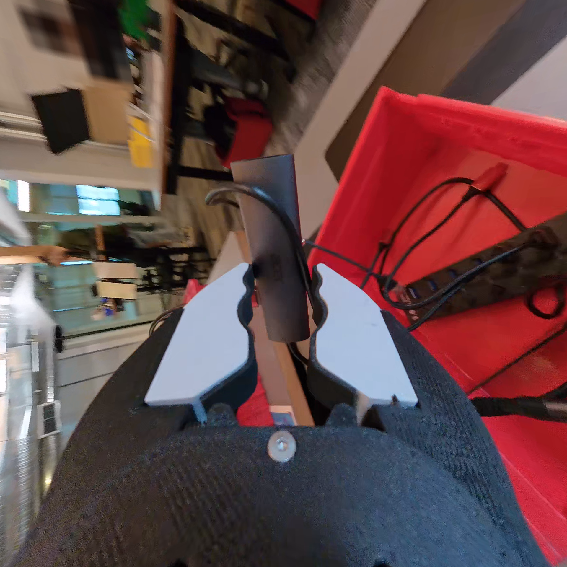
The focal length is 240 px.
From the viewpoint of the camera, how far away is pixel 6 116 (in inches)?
128.49

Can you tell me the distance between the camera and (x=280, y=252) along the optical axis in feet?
0.409

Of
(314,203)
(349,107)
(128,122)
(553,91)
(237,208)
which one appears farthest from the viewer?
(237,208)

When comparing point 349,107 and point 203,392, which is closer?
point 203,392

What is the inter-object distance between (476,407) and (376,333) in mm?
192

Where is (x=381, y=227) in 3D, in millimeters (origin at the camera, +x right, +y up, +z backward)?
(123, 71, -300)

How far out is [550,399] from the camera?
17.4cm

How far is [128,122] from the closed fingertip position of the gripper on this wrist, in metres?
1.948

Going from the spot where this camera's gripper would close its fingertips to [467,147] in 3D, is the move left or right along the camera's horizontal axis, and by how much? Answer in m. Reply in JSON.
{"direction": "right", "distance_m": 0.177}

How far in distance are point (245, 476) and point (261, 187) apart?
0.105 m

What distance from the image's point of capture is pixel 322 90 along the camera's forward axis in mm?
1281

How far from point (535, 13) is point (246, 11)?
2.394 meters

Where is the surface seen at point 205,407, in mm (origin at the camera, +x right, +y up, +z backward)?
(-21, -33, -64)

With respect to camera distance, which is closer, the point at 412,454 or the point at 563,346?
the point at 412,454

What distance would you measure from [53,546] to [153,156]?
2120 millimetres

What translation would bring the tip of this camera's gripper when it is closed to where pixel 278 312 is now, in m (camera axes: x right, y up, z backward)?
(-0.003, -0.026, 0.006)

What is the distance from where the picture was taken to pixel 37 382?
183.95 inches

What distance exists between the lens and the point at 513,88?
7.87 inches

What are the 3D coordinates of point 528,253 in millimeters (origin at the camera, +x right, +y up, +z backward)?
(193, 23, -188)

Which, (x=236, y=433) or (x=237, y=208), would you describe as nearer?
(x=236, y=433)

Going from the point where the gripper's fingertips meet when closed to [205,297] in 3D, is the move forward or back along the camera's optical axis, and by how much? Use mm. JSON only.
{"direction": "back", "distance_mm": 45}

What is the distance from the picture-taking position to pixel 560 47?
17.7 cm

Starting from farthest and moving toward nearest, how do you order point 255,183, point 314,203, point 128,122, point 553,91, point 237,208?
1. point 237,208
2. point 128,122
3. point 314,203
4. point 553,91
5. point 255,183

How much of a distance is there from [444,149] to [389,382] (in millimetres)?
278

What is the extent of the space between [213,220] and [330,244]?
2.926 metres

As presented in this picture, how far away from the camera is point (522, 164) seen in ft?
0.654

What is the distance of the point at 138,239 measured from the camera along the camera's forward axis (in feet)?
10.282
